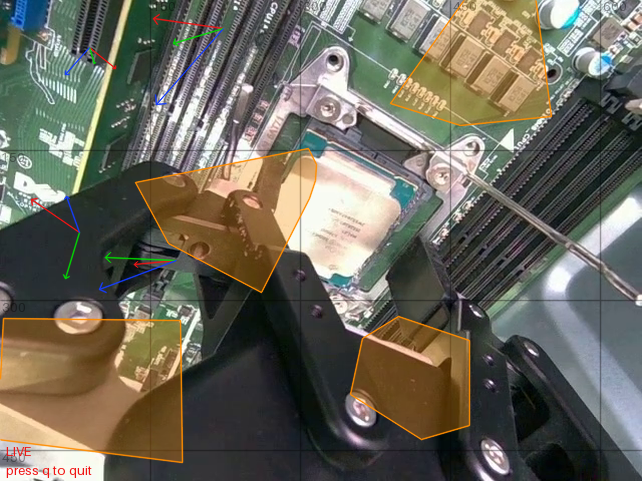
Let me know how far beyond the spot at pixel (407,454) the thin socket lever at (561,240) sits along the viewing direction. About 85 mm
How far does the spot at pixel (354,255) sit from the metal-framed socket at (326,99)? About 61 mm
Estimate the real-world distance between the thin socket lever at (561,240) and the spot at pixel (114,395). About 156 mm
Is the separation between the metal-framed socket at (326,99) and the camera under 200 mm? Yes
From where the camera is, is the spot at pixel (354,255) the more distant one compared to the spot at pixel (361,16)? Yes
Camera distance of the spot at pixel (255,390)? About 65 mm
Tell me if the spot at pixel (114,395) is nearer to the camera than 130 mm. Yes
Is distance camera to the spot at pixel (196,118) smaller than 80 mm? No
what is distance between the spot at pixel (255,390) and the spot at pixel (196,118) About 102 mm
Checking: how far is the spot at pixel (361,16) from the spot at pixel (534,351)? About 109 mm
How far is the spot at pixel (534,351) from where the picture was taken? About 108 mm
